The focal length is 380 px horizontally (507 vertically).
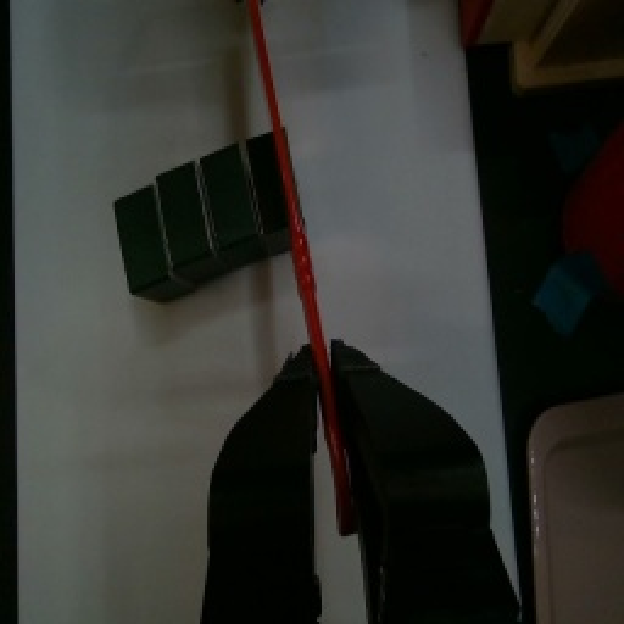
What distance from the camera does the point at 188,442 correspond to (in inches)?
8.48

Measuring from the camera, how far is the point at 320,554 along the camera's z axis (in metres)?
0.21

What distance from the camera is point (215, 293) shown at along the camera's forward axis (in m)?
0.22

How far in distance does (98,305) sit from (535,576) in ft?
0.88

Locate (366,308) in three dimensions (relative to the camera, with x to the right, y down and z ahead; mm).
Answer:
(29, -2, 214)

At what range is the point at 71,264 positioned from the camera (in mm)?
223

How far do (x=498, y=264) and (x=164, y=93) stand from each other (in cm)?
20.7

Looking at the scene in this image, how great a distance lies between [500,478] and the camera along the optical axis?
20.8cm

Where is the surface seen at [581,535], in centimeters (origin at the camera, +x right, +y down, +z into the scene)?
(14.6, 9.1, 20.6)

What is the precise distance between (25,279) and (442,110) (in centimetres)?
25.5

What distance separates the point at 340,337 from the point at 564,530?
14.6 cm

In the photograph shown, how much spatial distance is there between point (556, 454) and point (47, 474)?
11.37 inches

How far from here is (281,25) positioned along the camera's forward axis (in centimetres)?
22.3

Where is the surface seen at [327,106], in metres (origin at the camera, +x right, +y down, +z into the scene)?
(0.008, -0.090, 0.220)

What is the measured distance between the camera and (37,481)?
0.22m

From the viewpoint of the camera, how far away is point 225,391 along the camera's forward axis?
0.707 ft

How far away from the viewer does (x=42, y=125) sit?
0.23 meters

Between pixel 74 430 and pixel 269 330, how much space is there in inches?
4.79
